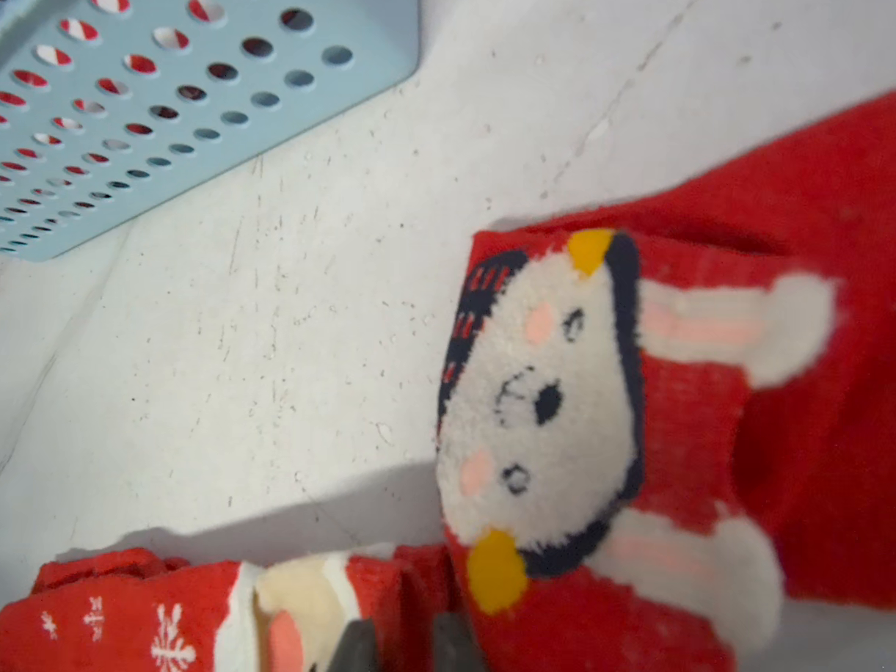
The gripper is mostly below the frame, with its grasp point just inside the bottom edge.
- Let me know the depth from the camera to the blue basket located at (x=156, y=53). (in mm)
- That's 135 mm.
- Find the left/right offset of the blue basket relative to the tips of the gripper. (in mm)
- Approximately 68 mm left.
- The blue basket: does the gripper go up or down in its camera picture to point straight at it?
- Up, toward the blue basket.
